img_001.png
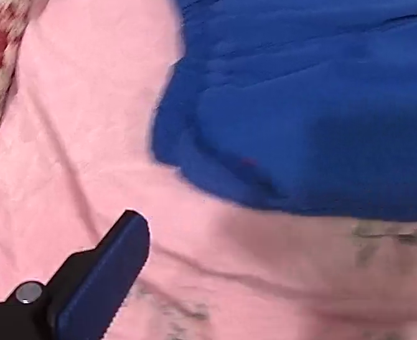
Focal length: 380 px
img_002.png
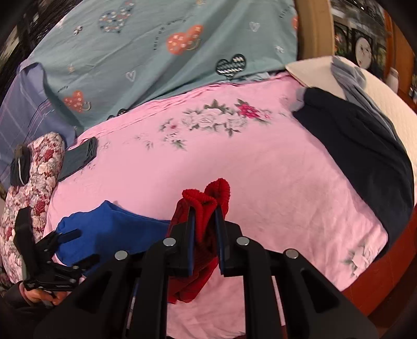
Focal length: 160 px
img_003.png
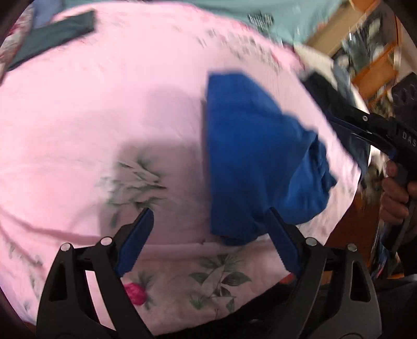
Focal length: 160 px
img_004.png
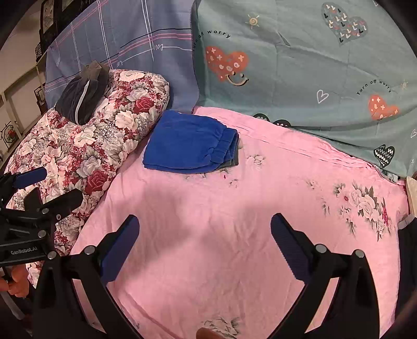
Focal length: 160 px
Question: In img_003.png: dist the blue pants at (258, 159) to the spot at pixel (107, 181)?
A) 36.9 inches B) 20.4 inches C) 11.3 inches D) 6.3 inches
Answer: D

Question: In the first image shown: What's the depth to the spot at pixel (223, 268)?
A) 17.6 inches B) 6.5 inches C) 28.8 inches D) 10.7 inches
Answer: D

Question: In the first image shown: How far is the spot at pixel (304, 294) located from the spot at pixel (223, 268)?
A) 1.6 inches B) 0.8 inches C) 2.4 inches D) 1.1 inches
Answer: C

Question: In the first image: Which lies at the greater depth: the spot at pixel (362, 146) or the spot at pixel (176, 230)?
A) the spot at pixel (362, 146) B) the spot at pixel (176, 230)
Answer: B

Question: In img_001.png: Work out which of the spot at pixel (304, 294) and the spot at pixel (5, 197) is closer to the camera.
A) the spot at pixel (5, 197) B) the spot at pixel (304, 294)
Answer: B

